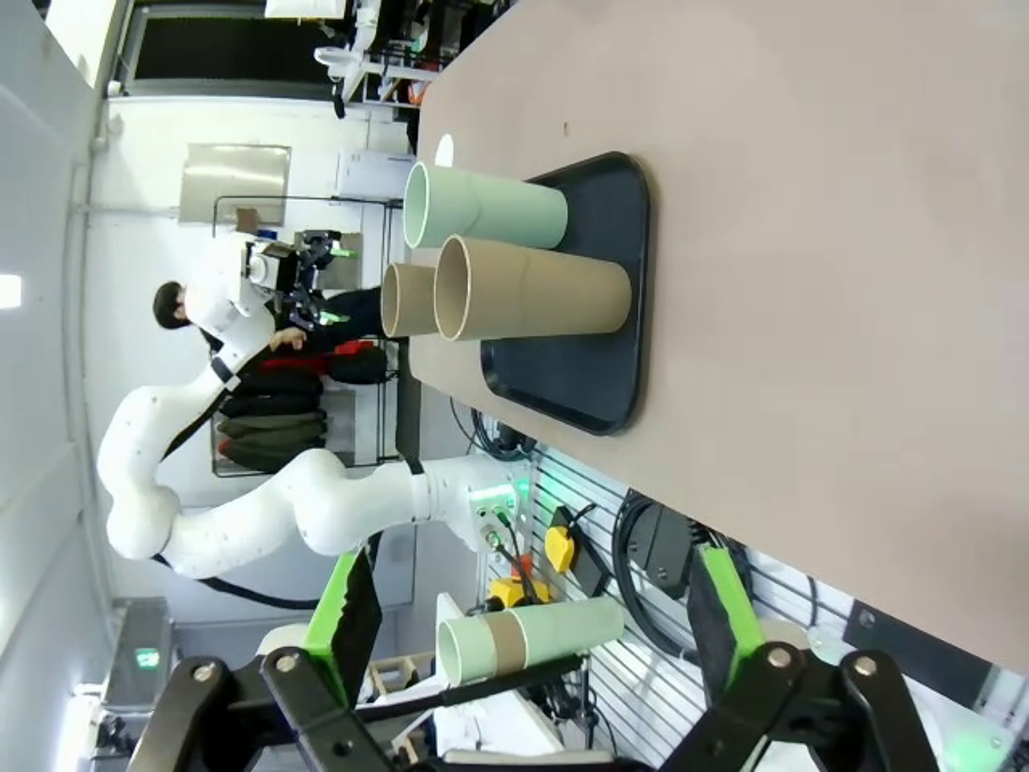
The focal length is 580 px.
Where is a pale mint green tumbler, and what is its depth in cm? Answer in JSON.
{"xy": [447, 201], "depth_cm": 51.7}
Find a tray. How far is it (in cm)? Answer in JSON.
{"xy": [576, 378], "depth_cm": 59.1}
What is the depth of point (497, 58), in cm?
74.0
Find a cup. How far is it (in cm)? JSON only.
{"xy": [499, 290], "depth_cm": 43.6}
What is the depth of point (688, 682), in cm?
64.7
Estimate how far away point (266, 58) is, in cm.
366.9
